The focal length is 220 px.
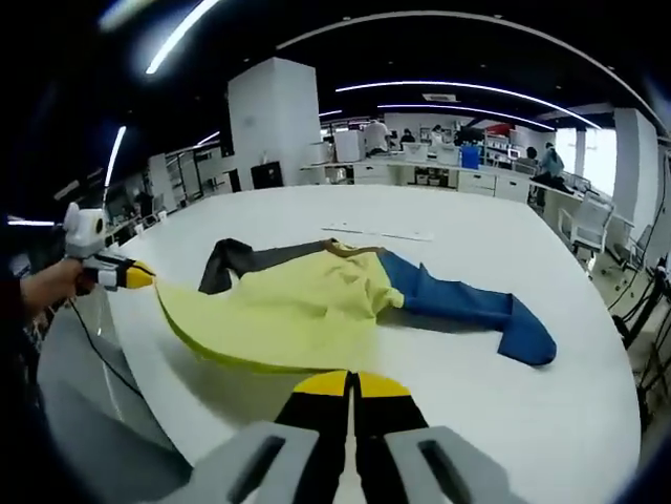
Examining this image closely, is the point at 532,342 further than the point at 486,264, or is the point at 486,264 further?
the point at 486,264

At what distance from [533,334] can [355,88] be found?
18.670 ft

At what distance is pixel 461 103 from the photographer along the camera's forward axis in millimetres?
4181

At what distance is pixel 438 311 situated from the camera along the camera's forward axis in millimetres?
284

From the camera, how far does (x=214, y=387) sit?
20.5 cm

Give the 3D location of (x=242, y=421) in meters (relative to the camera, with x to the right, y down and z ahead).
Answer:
(-0.110, 0.160, 0.173)

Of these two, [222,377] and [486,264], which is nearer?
[222,377]

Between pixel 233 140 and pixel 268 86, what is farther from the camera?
pixel 233 140

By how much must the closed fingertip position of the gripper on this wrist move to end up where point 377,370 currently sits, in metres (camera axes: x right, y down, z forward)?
(0.022, 0.056, 0.098)

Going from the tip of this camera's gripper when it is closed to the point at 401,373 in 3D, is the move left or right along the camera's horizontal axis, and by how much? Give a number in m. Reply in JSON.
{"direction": "right", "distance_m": 0.047}

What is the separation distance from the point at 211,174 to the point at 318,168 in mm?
4311

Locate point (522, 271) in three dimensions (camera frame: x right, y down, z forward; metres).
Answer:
(0.356, 0.005, 0.348)

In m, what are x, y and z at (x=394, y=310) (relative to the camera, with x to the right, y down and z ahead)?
(0.067, 0.059, 0.308)

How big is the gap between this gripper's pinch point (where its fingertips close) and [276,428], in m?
0.081

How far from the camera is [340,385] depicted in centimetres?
8.8

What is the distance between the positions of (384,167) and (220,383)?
2369 millimetres

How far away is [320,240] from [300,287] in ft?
0.628

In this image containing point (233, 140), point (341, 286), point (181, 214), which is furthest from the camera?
point (233, 140)

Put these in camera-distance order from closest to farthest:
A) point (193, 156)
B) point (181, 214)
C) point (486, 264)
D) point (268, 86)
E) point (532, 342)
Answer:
point (532, 342), point (486, 264), point (181, 214), point (268, 86), point (193, 156)

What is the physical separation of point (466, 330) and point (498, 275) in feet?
0.556

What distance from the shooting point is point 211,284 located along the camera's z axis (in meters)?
0.395

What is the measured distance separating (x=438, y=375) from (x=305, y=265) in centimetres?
30.8

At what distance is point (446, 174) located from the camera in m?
4.114

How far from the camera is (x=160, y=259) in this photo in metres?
0.565

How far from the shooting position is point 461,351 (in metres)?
0.231

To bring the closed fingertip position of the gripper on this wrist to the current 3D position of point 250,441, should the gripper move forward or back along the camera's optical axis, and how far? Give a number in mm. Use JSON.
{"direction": "back", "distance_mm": 82}

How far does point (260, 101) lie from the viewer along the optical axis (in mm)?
2193
